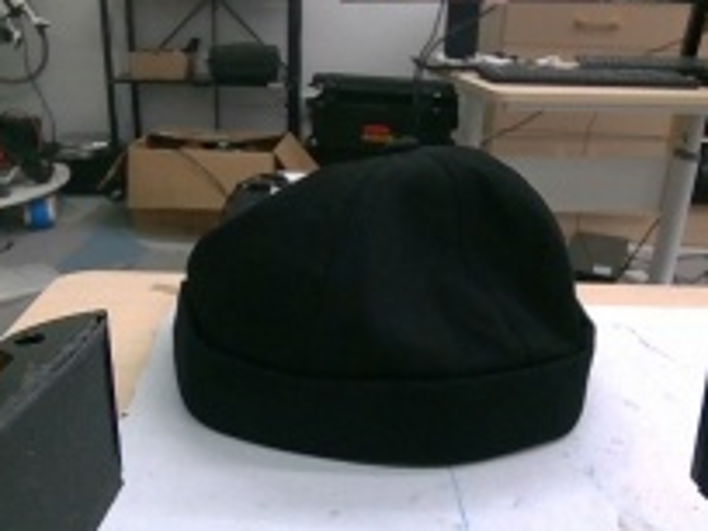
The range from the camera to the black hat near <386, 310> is 27 cm.
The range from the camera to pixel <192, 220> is 257 cm.
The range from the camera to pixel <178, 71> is 287 cm.
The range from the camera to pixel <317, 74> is 292 cm.
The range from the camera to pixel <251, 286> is 29 cm.
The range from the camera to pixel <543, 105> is 140 cm.
